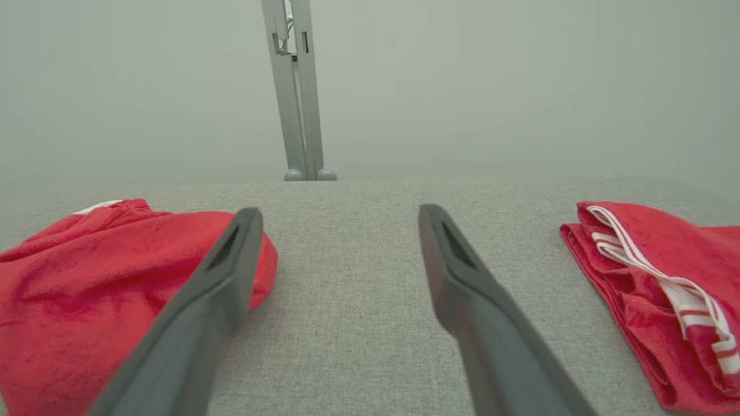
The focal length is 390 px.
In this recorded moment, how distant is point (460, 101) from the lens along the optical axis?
0.703 meters

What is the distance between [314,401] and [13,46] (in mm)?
896

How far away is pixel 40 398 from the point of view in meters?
0.168

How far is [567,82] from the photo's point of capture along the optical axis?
68.3 centimetres

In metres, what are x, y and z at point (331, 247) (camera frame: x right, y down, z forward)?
(-0.035, 0.035, 0.353)

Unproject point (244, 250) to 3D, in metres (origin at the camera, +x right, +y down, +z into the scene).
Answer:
(-0.029, 0.010, 0.090)

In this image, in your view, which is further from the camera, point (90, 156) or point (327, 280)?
point (90, 156)

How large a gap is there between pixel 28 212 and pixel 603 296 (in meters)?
0.597

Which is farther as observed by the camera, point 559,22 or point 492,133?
point 492,133

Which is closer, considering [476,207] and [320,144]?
[476,207]

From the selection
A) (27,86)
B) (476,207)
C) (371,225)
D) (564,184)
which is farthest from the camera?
(27,86)

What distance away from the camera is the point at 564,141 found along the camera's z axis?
29.06 inches

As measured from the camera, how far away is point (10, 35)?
64.9 centimetres

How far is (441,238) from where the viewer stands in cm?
9.6

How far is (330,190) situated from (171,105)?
1.524ft

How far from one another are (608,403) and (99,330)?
28.3 centimetres

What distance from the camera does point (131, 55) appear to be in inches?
26.38

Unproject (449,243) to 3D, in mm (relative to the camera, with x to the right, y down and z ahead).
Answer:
(19, 8, 97)

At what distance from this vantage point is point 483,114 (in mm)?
715

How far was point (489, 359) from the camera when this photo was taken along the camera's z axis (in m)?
0.071

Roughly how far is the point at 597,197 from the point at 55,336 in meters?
0.477

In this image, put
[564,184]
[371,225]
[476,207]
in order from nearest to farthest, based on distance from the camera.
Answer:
[371,225] < [476,207] < [564,184]

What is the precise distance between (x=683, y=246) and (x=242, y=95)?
2.162 ft
